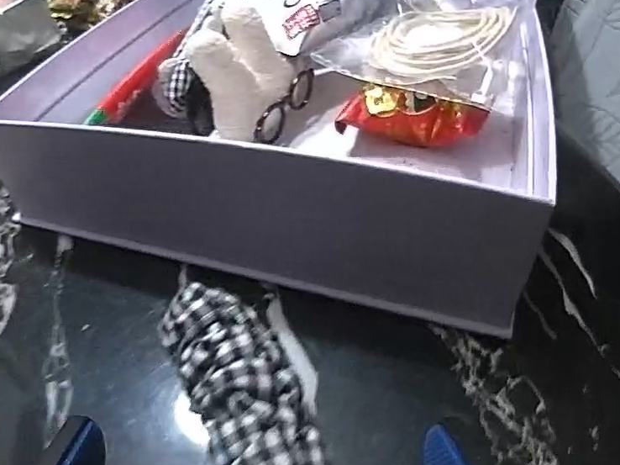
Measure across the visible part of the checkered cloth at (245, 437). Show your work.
True span: about 2.8 cm
Edges: (209, 451), (308, 413)
Span in the image = sqrt((308 - 209)^2 + (451 - 413)^2) = 106 px
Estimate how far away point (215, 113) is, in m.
0.224
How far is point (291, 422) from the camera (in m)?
0.129
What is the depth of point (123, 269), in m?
0.201
